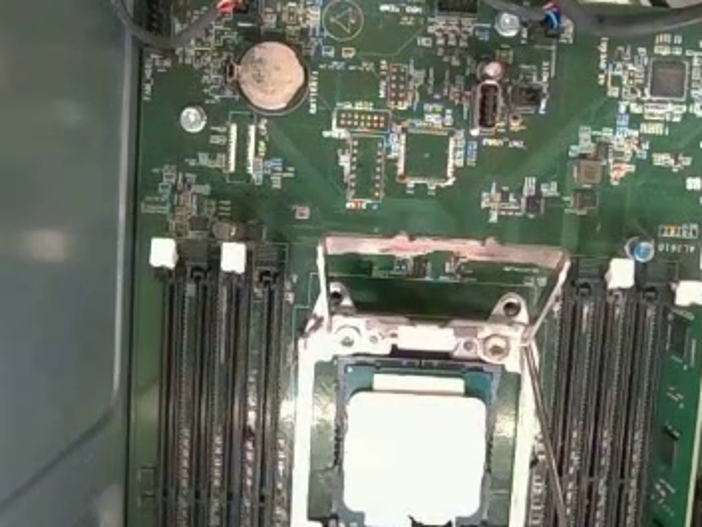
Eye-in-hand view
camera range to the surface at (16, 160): 170 mm.
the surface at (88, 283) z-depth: 223 mm.
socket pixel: (323, 366)
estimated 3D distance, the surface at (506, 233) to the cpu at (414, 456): 76 mm.
